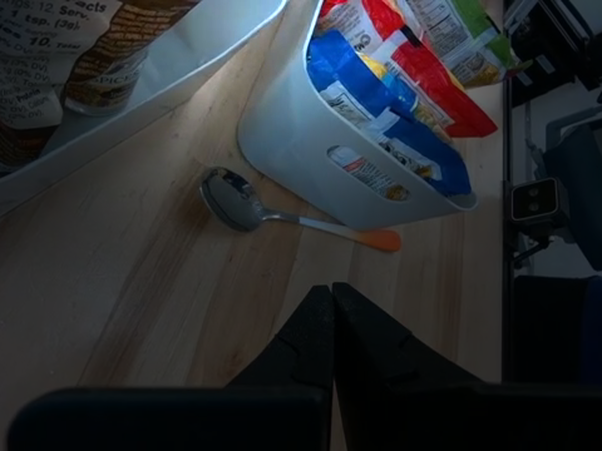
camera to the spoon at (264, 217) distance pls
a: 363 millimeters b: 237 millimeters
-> b
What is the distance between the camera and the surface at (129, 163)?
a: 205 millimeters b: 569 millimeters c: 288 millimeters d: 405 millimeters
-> a
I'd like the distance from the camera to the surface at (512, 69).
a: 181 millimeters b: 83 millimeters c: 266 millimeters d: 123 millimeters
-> c
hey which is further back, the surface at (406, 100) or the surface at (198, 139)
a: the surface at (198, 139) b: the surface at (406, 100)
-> a
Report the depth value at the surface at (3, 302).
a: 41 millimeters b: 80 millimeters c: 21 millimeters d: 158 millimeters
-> d
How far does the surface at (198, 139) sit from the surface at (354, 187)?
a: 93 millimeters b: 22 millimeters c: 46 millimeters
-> a
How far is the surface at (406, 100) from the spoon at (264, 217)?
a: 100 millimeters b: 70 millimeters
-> a
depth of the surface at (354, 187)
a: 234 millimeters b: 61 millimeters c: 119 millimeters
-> a
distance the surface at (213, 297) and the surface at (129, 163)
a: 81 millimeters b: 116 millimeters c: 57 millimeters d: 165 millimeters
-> a
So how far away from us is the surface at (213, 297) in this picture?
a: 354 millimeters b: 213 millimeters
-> b
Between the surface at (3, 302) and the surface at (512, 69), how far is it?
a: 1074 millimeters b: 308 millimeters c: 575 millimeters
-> b
